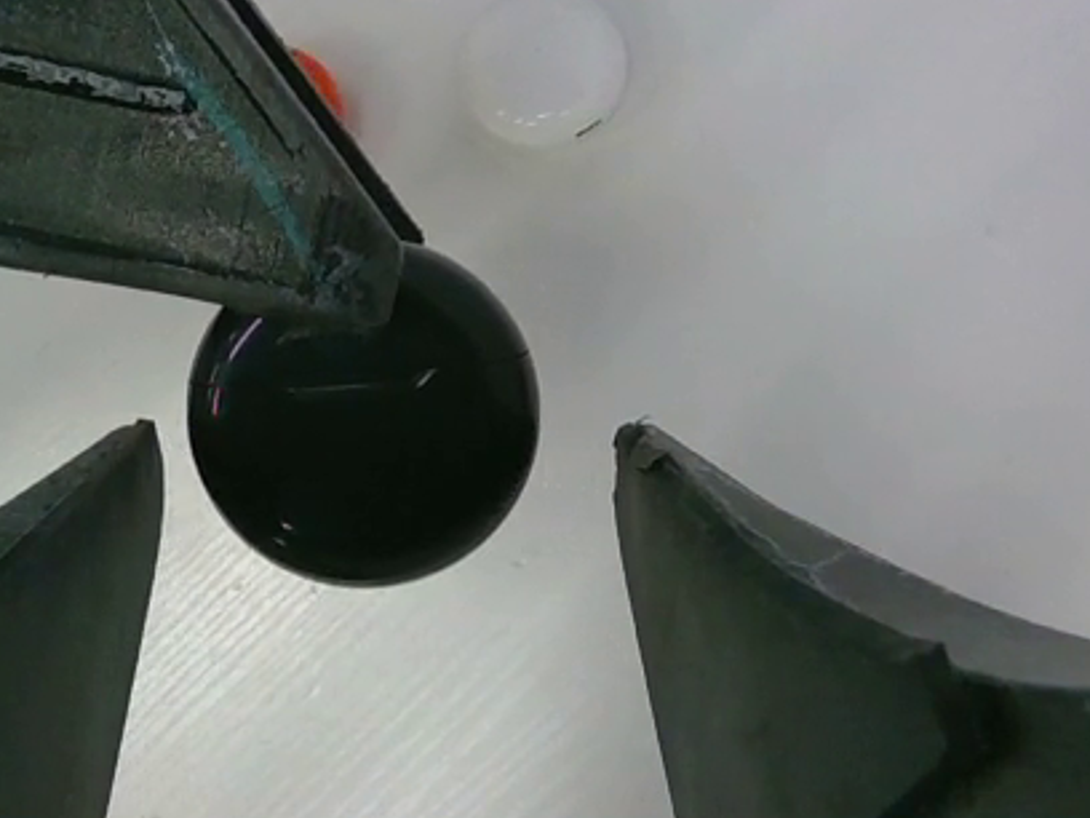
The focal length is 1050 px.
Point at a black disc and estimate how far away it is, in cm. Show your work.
Position in the image: (361, 455)
Edges: (207, 484), (532, 370)
Apparent size = sqrt((532 - 207)^2 + (484 - 370)^2) = 344 px
True size ≈ 4.7 cm
Depth = focal length * true size / apparent size = 1050 * 4.7 / 344 = 14.3 cm
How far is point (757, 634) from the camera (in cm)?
9.2
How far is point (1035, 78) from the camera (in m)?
0.287
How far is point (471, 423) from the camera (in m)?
0.139
